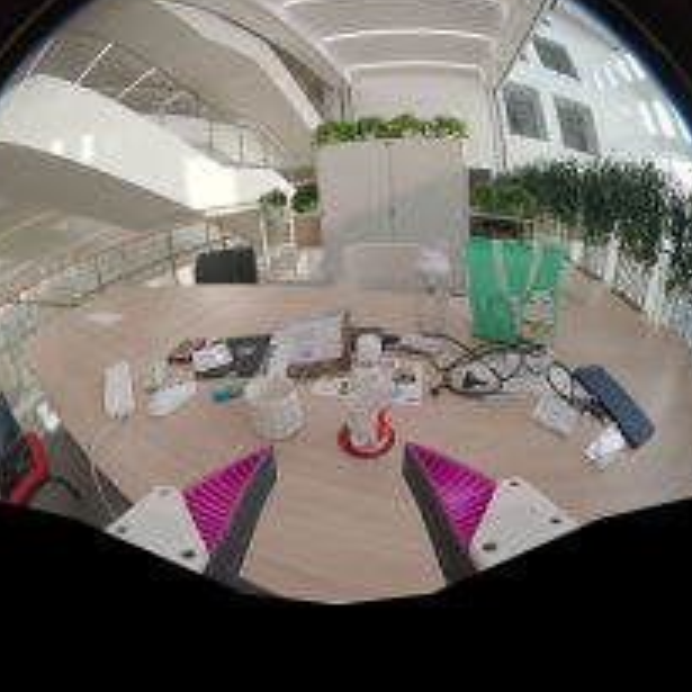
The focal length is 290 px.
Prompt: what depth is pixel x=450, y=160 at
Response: 230.5 centimetres

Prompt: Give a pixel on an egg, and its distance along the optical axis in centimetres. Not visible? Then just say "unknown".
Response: unknown

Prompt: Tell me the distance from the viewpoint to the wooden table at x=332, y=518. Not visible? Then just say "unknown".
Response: 32.4 centimetres

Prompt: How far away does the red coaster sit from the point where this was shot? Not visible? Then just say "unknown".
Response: 42.2 centimetres

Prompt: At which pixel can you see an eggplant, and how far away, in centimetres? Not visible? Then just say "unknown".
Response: unknown

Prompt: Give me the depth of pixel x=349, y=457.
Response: 41.7 centimetres

